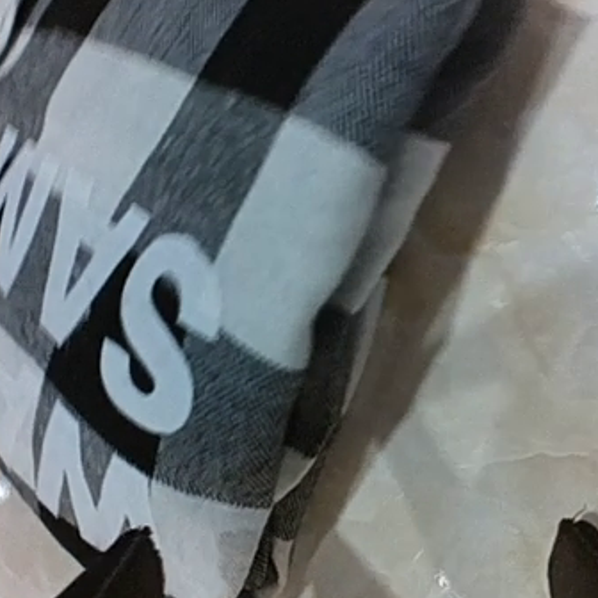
Q1. What lateral correction lines the TCP up with the cloth seen at (x=191, y=64)? In cm, please. Leave out the unit. Positive means right.
A1. -3.4

Q2. Tell me whether the jaws would still fall short of the cloth seen at (x=191, y=64) once pushed 8 cm along their axis.
A2. No.

